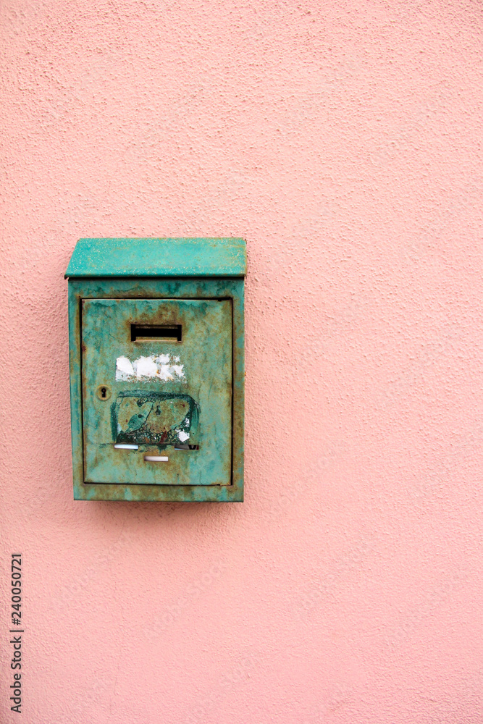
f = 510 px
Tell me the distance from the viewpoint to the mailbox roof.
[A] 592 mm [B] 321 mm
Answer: A
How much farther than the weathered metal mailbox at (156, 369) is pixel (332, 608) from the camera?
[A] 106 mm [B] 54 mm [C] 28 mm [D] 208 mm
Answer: A
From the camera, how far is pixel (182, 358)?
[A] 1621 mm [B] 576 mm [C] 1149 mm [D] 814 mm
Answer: B
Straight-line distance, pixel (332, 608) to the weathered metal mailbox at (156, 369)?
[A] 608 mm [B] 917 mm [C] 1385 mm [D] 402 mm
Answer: D
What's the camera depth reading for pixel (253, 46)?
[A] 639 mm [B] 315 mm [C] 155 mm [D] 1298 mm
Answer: A
